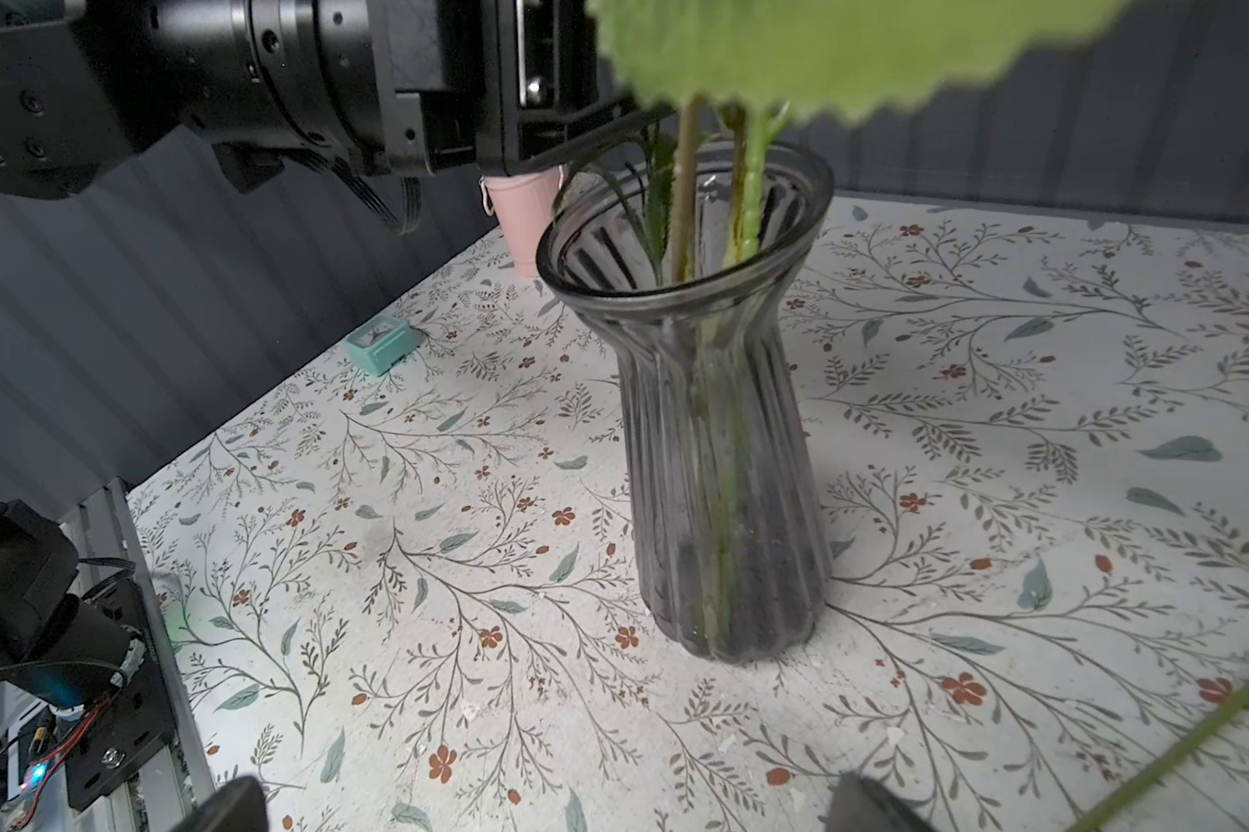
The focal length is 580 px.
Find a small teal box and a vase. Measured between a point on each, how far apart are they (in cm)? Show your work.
Small teal box: pixel (385, 337), depth ~ 63.1 cm
Vase: pixel (723, 502), depth ~ 24.6 cm
Offset in the image plane ~ 30.0 cm
Depth offset = 63.1 - 24.6 = 38.5 cm
Distance = sqrt(offset in the image plane**2 + depth offset**2) = sqrt(30.0**2 + 38.5**2) = 48.8 cm
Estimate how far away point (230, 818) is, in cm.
8.1
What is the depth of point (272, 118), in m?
0.203
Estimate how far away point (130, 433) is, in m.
0.678
